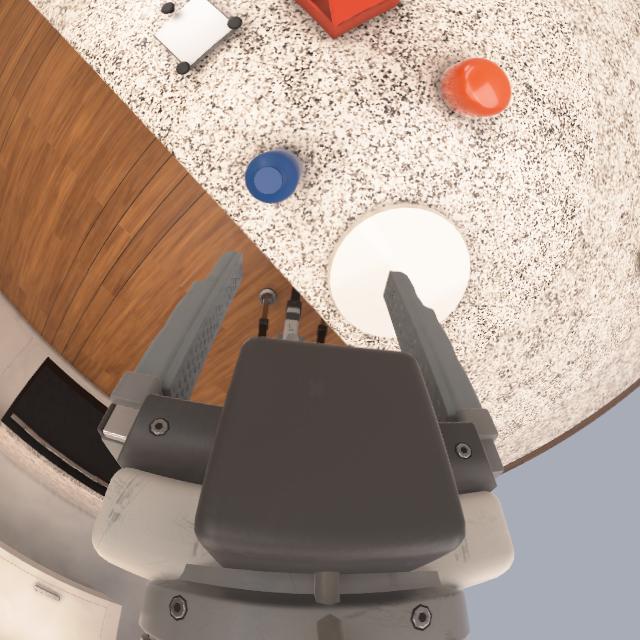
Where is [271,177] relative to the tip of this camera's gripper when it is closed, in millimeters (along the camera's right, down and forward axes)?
(-55, -144, 165)

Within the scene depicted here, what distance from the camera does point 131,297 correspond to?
1.623m

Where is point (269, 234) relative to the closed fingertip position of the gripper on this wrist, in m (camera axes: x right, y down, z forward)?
(-0.082, -0.117, 0.323)

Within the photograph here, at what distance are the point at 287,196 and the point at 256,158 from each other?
0.064 metres

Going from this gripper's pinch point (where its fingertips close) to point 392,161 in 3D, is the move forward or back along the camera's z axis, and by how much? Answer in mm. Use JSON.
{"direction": "forward", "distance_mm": 251}

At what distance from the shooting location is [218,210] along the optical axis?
4.435ft

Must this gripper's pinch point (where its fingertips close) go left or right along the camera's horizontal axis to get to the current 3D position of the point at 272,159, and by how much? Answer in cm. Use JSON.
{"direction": "left", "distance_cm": 5.5}

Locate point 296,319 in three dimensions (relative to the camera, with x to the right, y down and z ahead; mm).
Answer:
(-78, -2, 1011)

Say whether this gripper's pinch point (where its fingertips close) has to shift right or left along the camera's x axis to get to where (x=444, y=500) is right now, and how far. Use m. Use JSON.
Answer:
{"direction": "right", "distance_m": 0.017}

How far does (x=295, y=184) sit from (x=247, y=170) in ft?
0.209

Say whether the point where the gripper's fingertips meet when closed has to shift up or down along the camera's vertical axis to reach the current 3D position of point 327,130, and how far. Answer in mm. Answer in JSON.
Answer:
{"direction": "up", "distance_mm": 258}

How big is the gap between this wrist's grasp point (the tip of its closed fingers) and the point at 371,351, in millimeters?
120

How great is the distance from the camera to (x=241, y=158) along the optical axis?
1.362 ft

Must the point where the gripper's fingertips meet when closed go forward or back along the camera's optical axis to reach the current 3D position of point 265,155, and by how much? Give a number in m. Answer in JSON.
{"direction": "forward", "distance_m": 0.163}

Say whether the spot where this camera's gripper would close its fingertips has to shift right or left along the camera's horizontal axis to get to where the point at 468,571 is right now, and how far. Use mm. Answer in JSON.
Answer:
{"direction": "right", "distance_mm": 29}

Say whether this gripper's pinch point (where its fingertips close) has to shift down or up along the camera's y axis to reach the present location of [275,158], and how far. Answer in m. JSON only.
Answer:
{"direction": "up", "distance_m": 0.170}

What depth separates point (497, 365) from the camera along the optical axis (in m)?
0.664

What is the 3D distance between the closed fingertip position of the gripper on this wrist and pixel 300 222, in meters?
0.340

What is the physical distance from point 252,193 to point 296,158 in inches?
3.71

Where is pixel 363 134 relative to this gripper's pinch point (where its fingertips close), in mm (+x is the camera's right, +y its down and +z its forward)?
(68, -254, 229)
